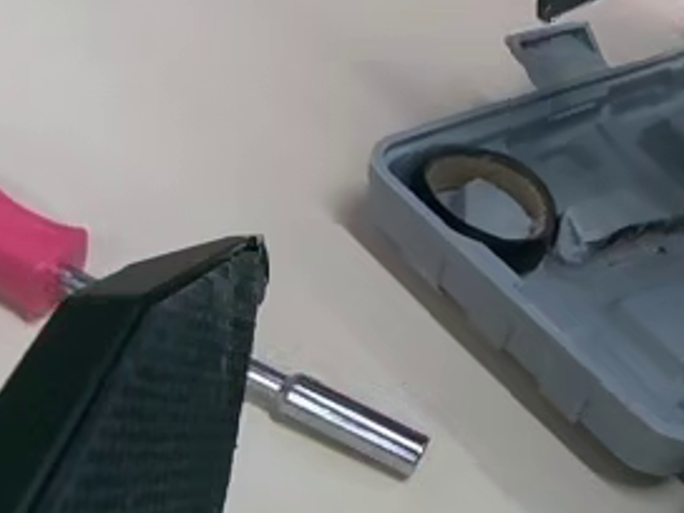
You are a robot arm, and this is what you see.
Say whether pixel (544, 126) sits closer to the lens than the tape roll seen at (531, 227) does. no
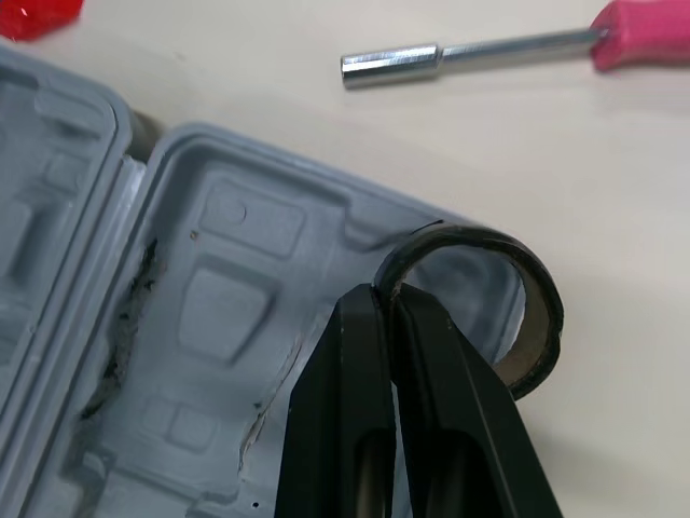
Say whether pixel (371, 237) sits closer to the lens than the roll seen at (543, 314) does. no
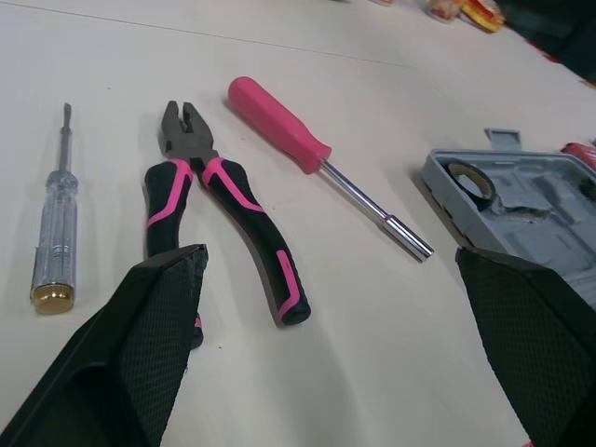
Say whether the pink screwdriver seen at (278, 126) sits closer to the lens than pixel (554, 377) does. no
